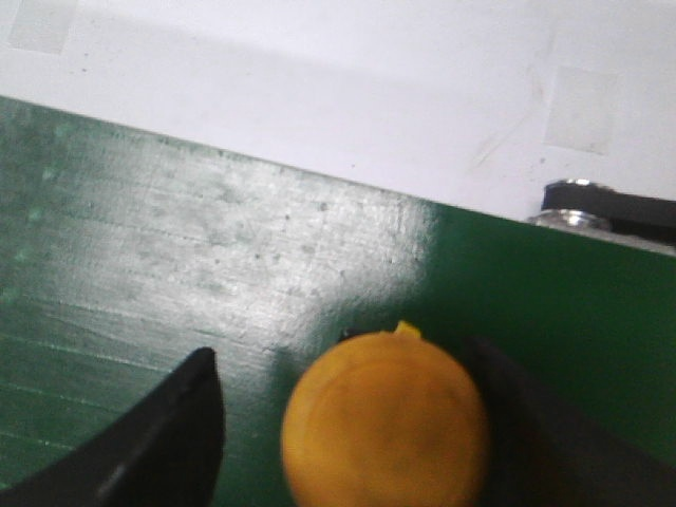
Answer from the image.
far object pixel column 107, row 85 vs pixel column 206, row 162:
pixel column 107, row 85
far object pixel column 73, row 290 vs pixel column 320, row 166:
pixel column 320, row 166
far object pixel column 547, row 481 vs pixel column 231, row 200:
pixel column 231, row 200
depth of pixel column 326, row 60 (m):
0.268
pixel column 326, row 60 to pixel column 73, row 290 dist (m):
0.165
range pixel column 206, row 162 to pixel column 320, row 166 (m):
0.082
